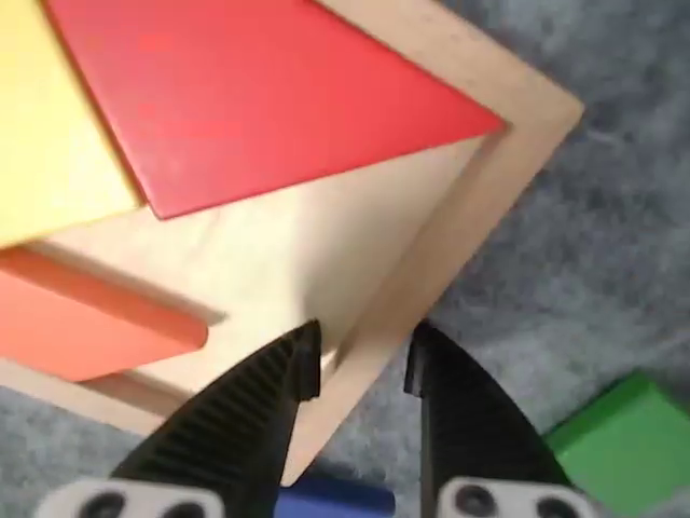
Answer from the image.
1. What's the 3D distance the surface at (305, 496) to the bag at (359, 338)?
not in the image
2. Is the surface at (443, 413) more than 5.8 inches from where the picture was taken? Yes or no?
no
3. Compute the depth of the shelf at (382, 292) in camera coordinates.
no shelf visible
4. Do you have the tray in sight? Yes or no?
yes
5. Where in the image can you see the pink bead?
no pink bead in view
